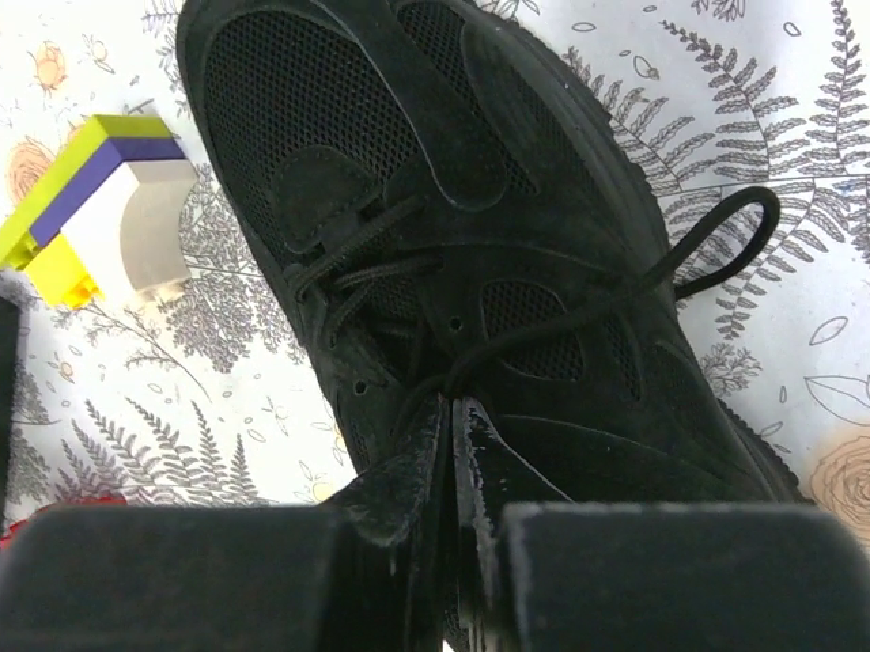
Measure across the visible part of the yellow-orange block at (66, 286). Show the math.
Physical size ~ 2.7 cm
Opposite edges: (42, 250), (81, 307)
Size in the image = sqrt((81 - 42)**2 + (307 - 250)**2) = 69 px
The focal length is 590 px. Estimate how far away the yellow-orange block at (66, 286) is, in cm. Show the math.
Depth = focal length * physical size / size in the image = 590 * 2.7 / 69 = 23.1 cm
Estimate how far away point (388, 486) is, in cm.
8.7
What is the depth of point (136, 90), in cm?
24.1
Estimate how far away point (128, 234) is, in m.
0.228
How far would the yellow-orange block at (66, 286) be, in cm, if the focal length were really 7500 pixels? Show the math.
Depth = focal length * physical size / size in the image = 7500 * 2.7 / 69 = 293.5 cm
